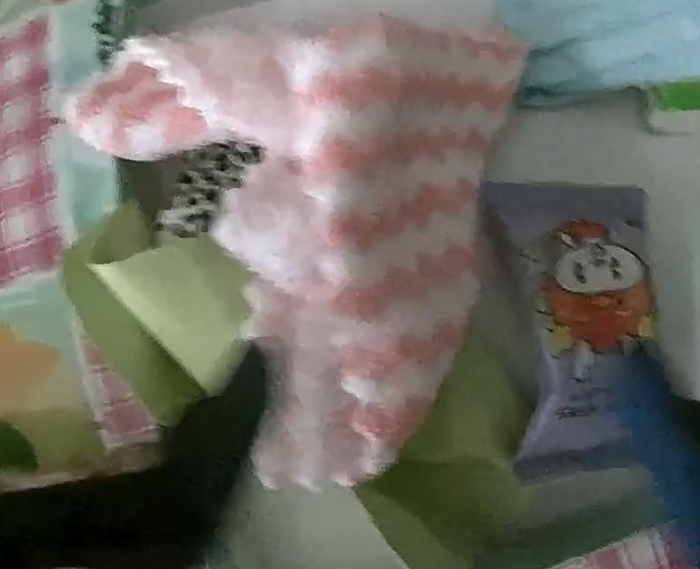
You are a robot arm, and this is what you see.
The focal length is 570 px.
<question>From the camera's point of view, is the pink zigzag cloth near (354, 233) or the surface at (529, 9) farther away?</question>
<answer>The surface at (529, 9).</answer>
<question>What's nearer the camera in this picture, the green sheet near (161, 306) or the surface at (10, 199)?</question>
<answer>The green sheet near (161, 306).</answer>
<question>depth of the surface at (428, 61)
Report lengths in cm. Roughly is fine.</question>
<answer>Around 14 cm.</answer>
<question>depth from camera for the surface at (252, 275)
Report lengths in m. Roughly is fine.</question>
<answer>Around 0.15 m.</answer>
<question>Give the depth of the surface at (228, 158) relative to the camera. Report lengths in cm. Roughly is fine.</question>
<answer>Around 17 cm.</answer>
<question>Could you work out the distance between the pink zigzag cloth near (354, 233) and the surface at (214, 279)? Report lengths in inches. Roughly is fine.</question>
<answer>Around 2 in.</answer>
